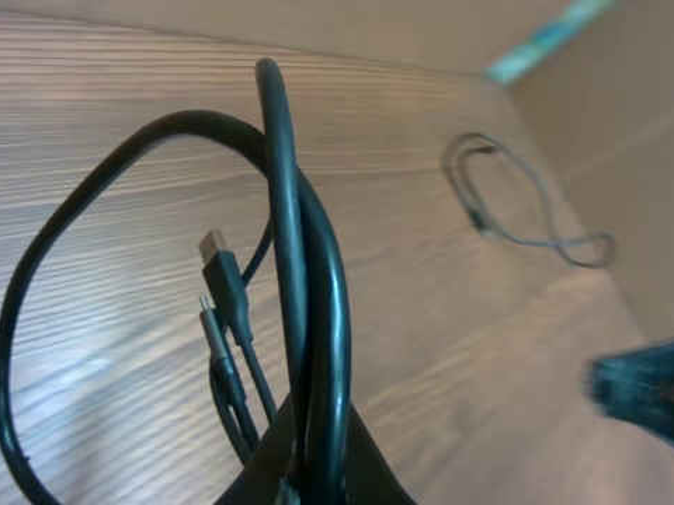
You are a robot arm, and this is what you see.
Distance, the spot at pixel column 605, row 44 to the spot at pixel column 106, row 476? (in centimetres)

89.0 centimeters

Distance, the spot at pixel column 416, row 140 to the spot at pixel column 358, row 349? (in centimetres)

31.7 centimeters

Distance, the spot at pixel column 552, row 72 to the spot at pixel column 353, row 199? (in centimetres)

56.3 centimeters

